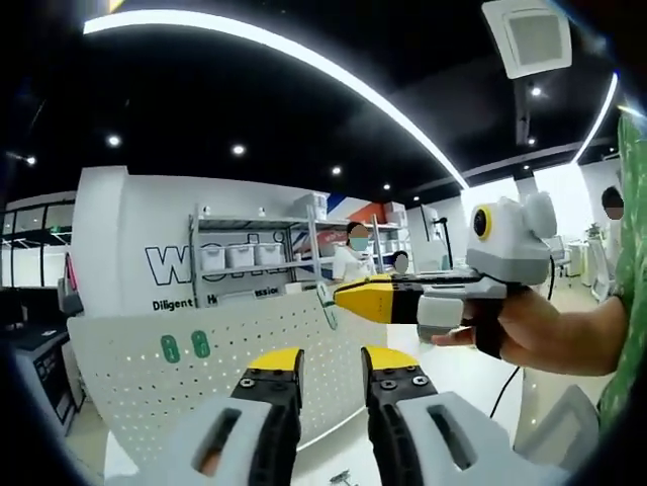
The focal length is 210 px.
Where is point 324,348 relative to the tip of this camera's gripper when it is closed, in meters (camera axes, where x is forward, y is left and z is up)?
(0.293, 0.008, -0.162)

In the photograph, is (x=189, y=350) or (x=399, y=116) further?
(x=399, y=116)

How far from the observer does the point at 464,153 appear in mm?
3398

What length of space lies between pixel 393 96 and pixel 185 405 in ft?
9.723

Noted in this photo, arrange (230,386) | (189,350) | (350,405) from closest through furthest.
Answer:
1. (189,350)
2. (230,386)
3. (350,405)

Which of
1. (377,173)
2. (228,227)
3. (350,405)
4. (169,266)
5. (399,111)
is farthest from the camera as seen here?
(377,173)

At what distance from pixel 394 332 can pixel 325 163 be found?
10.042ft

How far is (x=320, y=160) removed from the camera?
10.917 feet

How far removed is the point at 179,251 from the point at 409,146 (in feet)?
12.574

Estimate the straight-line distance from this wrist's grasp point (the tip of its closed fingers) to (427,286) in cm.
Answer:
8.0

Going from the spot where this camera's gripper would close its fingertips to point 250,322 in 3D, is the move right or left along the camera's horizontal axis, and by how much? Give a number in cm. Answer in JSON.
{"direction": "left", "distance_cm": 12.8}

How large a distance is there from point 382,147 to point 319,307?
11.241 feet

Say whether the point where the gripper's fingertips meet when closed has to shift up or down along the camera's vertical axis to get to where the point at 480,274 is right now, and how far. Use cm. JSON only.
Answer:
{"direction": "up", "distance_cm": 2.8}

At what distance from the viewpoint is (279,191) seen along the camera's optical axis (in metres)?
3.300

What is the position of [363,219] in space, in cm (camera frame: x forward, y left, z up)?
(463.8, -76.1, 63.2)

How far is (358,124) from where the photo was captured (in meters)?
2.561

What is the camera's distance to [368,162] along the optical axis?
11.928 ft

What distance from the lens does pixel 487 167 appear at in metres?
3.616

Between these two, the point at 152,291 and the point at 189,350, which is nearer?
the point at 189,350

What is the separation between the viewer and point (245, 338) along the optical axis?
314mm

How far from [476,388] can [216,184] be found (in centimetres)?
320.6

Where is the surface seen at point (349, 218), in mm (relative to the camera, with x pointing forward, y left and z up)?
(4311, -416, 605)

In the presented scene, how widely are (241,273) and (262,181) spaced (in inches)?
56.68

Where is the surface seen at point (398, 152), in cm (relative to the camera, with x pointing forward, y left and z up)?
(339.6, -124.5, 169.8)

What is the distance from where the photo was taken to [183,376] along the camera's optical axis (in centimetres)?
22.8

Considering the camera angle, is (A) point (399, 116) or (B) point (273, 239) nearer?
(A) point (399, 116)

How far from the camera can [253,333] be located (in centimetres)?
32.4
